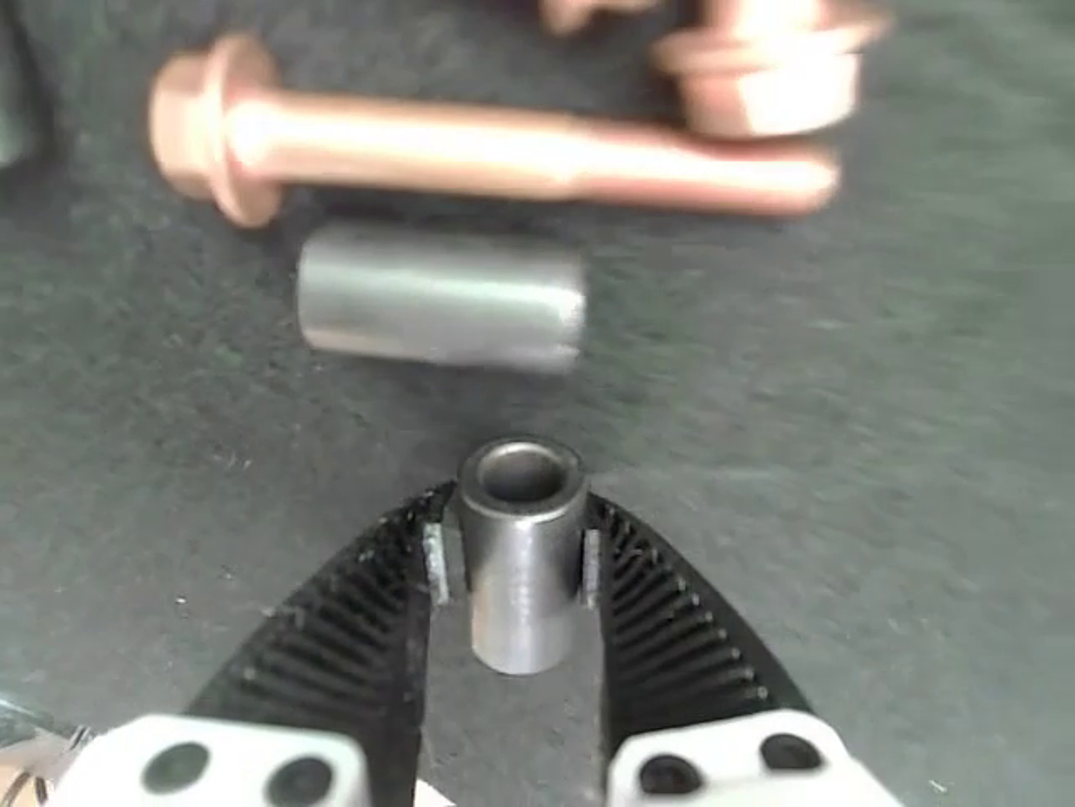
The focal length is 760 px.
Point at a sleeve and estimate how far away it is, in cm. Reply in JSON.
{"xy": [523, 557], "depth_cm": 11.6}
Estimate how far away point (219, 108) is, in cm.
9.6
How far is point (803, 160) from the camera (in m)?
0.096
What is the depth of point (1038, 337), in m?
0.109
